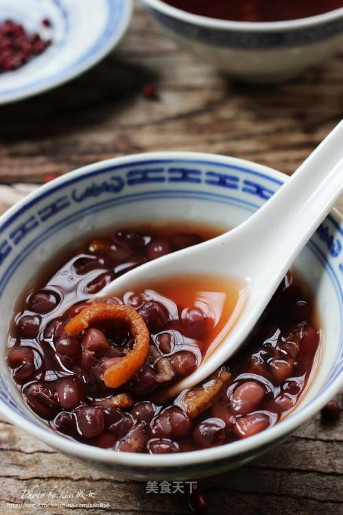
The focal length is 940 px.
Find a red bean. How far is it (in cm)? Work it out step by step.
Position in the image: (170, 424)
Opposite edges: (150, 427), (191, 420)
Apparent span = sqrt((191 - 150)^2 + (427 - 420)^2) = 42 px
Actual span ≈ 1.1 cm
Depth = focal length * actual span / apparent span = 940 * 1.1 / 42 = 24.6 cm
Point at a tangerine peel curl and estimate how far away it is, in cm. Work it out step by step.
Position in the image: (134, 329)
Opposite edges: (92, 304), (138, 369)
Apparent span = sqrt((138 - 92)^2 + (369 - 304)^2) = 80 px
Actual span ≈ 2.2 cm
Depth = focal length * actual span / apparent span = 940 * 2.2 / 80 = 25.9 cm
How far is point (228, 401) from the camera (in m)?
0.255
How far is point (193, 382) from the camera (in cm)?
25.8
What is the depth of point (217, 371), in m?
0.261
